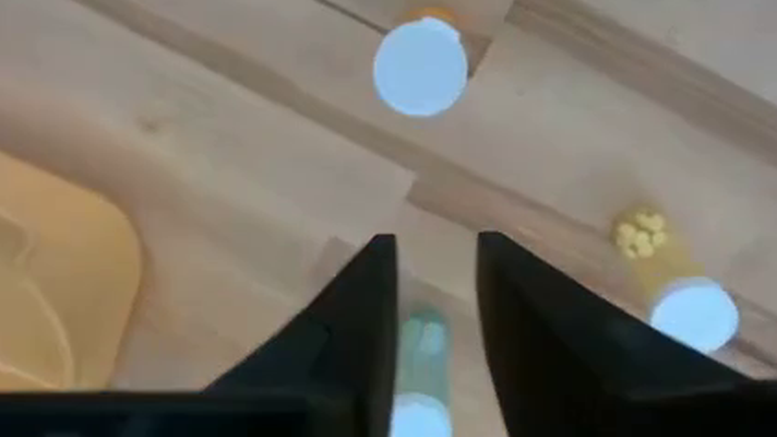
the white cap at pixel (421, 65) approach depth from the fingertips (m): 0.072
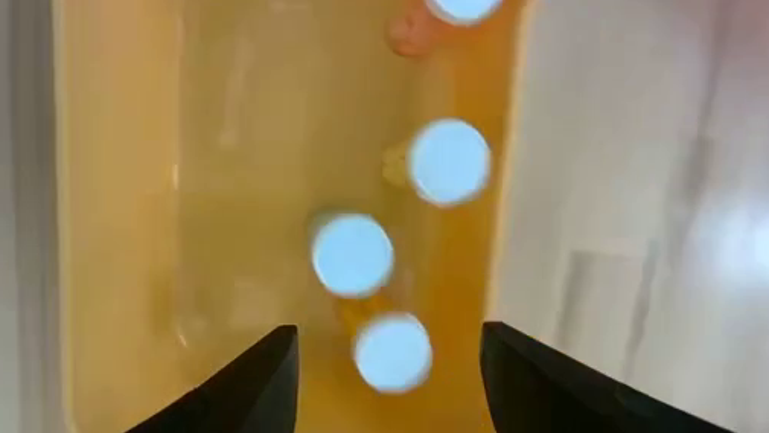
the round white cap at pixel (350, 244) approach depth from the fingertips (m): 0.058
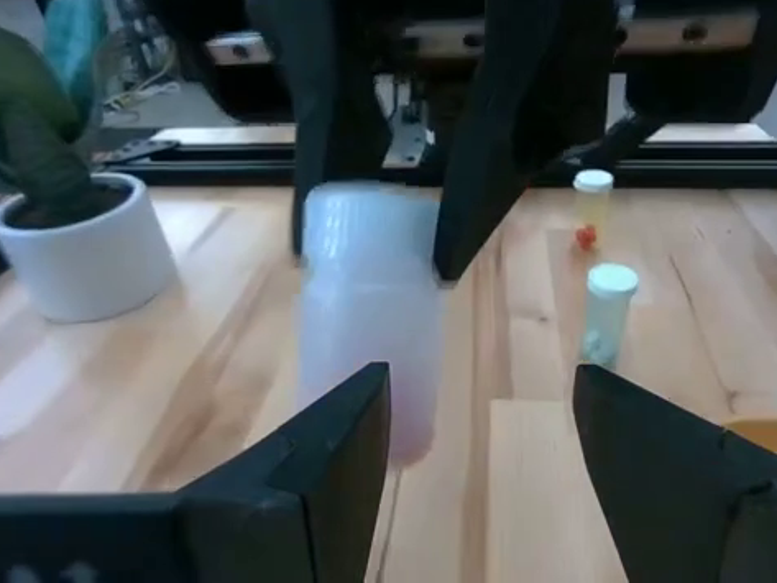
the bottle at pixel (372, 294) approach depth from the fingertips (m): 0.009
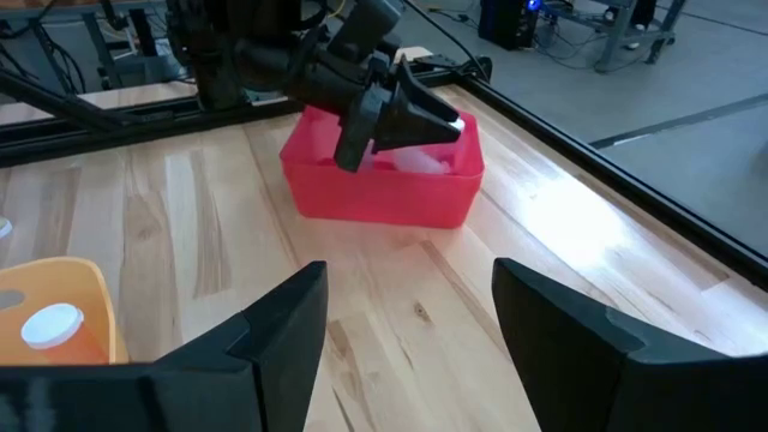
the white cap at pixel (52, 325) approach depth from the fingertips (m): 0.088
